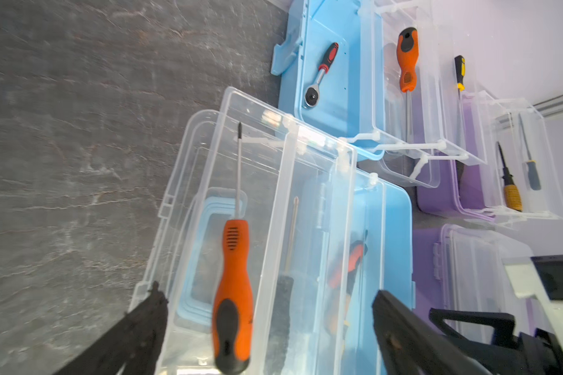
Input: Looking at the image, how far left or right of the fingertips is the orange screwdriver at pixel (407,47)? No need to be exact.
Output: Maybe 229 mm to the right.
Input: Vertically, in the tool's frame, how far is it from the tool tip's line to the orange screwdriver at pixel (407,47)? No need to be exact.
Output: Moving 120 mm up aligns it.
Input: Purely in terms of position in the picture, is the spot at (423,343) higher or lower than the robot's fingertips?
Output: The spot at (423,343) is lower in the picture.
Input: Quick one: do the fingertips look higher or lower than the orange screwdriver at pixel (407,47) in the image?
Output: The fingertips are lower in the image.
